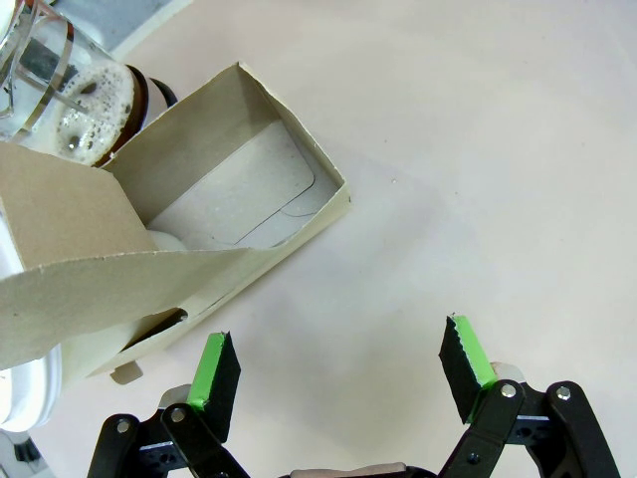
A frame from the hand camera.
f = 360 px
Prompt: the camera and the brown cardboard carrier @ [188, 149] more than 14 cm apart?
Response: Yes.

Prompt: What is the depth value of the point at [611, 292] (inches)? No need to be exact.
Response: 8 in.

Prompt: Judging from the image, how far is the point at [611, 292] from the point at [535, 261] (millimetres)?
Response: 77 mm.

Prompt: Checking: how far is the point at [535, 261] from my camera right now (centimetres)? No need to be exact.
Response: 22 cm.

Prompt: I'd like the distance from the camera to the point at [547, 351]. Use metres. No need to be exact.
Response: 0.22 m.

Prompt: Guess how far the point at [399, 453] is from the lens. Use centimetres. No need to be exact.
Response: 23 cm.

